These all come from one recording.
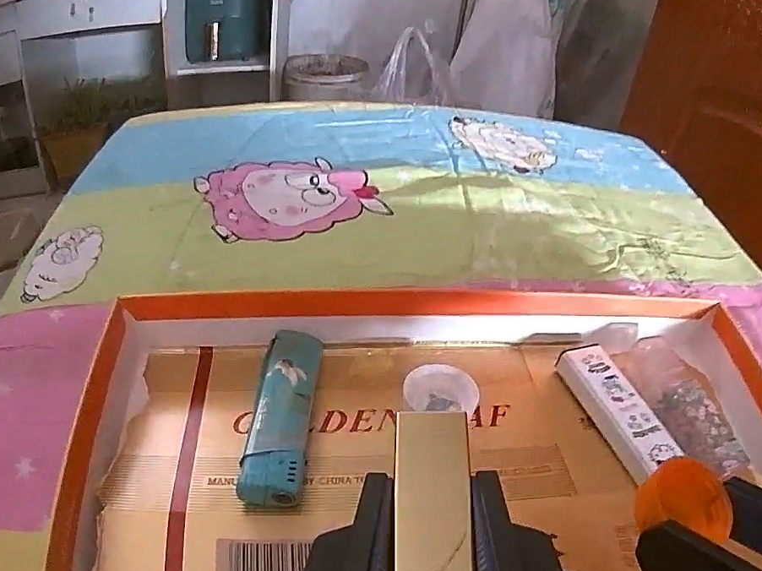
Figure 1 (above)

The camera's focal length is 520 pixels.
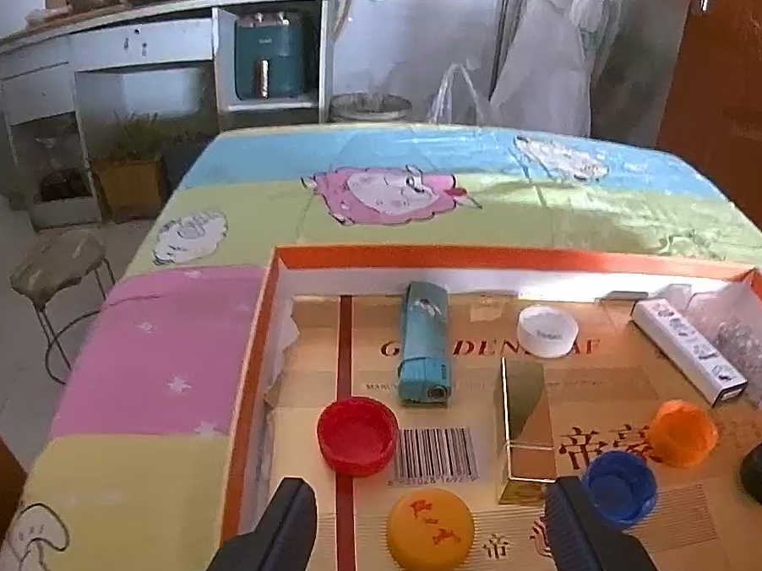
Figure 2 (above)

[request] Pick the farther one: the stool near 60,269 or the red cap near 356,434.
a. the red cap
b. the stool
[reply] b
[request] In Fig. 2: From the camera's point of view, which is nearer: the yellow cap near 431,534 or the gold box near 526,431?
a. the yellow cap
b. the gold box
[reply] a
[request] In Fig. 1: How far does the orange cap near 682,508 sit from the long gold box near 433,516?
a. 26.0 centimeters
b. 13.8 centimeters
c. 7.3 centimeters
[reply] c
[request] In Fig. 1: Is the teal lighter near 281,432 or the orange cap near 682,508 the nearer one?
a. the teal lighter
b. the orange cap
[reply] b
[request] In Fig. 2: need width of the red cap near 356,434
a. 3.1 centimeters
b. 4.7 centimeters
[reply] a
